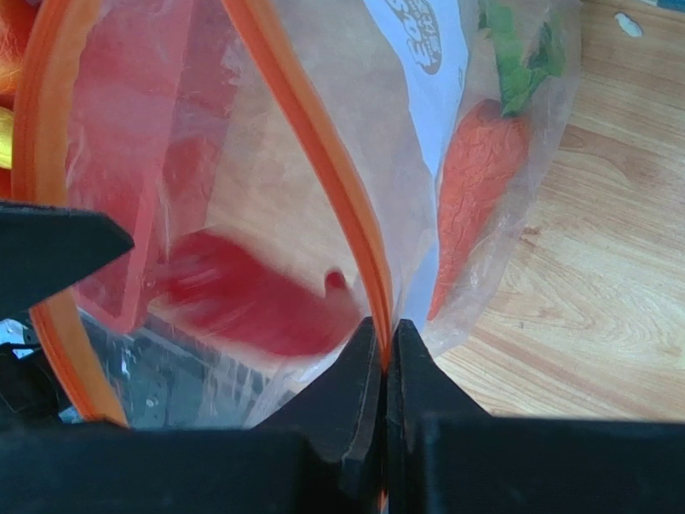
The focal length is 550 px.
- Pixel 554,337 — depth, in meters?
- about 0.340 m
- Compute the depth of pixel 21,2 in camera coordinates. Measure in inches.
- about 16.9 in
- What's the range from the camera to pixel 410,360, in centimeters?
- about 10.9 cm
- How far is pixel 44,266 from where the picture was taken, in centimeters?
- about 14.6 cm
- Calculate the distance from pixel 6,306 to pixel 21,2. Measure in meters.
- about 0.377 m
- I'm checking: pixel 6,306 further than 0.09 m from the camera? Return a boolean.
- true
